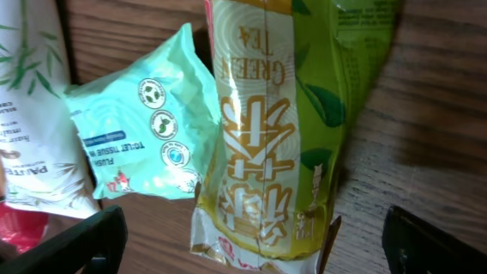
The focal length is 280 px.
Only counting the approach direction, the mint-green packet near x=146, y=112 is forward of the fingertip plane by 0.049 meters.
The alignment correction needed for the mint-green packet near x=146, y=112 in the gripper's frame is 0.051 meters to the left and 0.019 meters up.
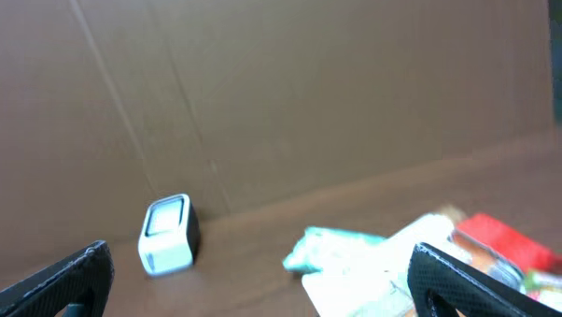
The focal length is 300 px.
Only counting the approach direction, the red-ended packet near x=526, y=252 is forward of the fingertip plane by 0.145 meters.
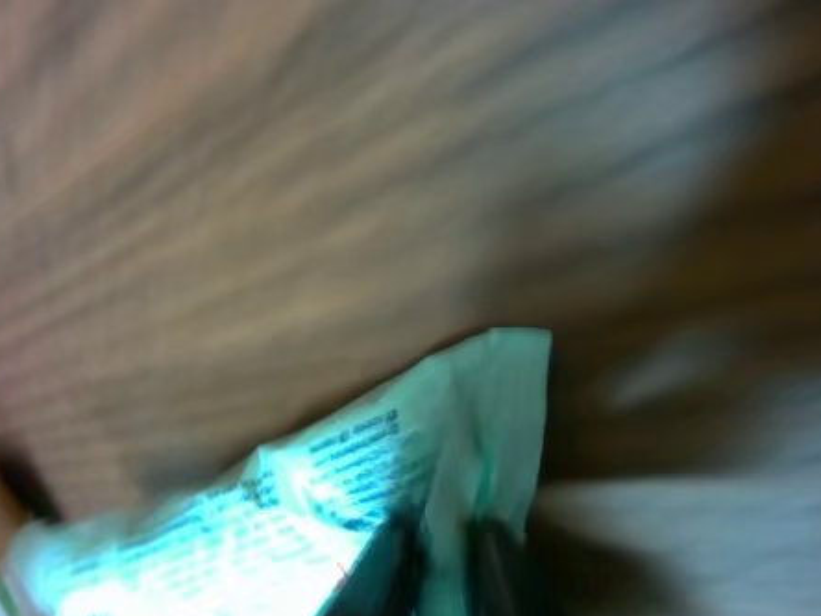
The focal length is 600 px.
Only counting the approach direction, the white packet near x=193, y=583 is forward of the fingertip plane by 0.024 meters.
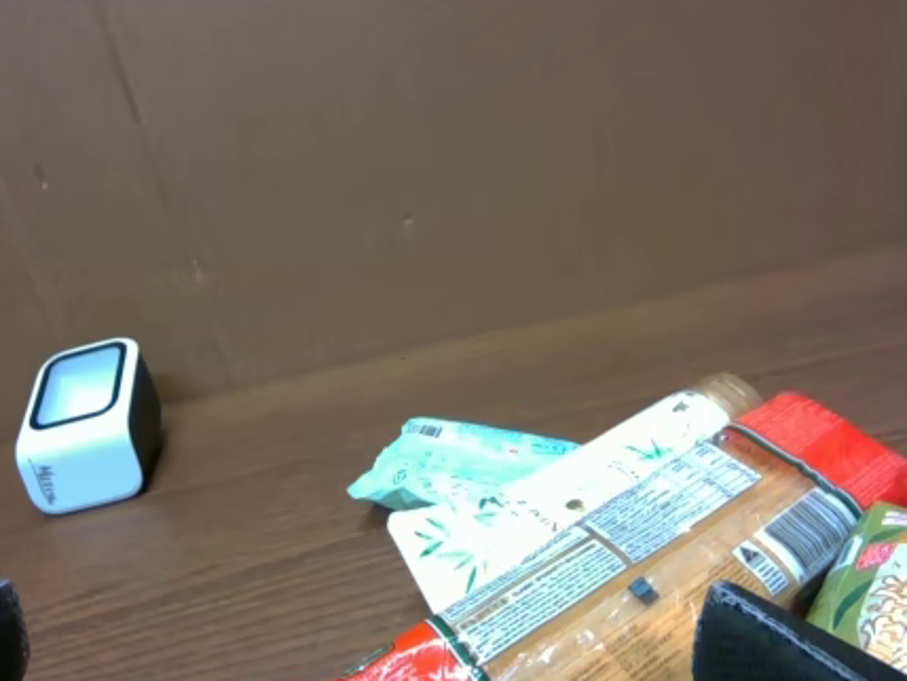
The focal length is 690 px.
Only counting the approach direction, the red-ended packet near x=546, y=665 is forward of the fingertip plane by 0.109 meters.
